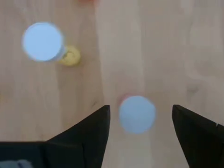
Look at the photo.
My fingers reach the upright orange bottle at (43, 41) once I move 0.07 metres to the left, 0.05 metres up and 0.01 metres forward.
